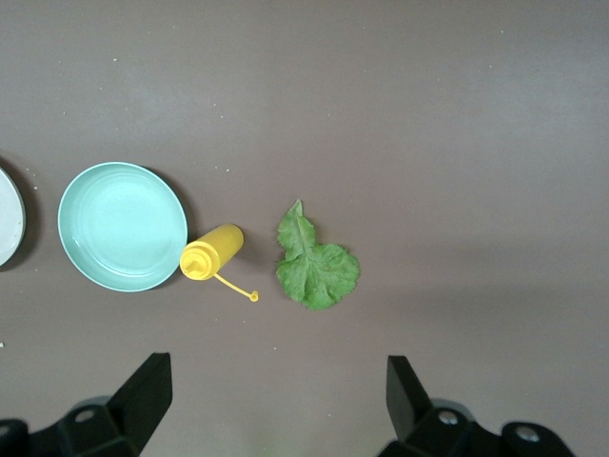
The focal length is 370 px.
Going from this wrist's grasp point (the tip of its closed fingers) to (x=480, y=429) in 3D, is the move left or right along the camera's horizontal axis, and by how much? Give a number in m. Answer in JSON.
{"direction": "right", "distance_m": 0.061}

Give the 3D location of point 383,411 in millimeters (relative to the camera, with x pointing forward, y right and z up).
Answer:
(614, 129, -305)

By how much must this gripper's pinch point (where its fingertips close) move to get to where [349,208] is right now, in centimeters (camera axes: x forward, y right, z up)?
(38.8, 7.5, 9.3)

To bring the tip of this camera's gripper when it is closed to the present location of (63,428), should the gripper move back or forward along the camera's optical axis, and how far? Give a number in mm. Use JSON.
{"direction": "back", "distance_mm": 63}

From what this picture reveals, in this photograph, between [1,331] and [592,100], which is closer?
[592,100]

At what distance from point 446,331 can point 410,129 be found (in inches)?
12.58

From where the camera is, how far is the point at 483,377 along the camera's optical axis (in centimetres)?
59.3

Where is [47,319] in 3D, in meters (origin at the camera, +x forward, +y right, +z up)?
(0.611, -0.435, -0.150)

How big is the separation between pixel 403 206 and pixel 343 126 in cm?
14.7

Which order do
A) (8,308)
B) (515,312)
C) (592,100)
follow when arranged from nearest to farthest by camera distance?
(592,100)
(515,312)
(8,308)

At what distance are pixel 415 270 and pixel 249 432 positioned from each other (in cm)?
39.9

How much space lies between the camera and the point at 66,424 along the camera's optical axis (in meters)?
0.10

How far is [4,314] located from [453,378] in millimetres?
754

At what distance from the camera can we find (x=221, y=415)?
63.1 cm

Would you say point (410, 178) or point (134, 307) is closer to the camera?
point (410, 178)

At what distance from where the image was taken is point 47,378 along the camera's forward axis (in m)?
0.63

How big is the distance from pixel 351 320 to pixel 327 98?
33.9cm

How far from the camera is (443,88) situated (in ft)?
1.68

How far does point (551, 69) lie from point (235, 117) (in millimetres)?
445

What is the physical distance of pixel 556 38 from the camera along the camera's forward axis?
494mm

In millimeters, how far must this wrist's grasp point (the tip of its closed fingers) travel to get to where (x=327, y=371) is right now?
477

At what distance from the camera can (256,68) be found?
518 millimetres

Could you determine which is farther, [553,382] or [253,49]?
[553,382]

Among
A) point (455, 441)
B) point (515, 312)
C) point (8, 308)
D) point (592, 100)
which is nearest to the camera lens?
point (455, 441)

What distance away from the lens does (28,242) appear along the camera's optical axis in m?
0.59

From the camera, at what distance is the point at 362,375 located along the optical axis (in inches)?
23.77

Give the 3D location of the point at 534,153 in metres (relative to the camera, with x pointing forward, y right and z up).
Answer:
(0.524, 0.326, 0.109)
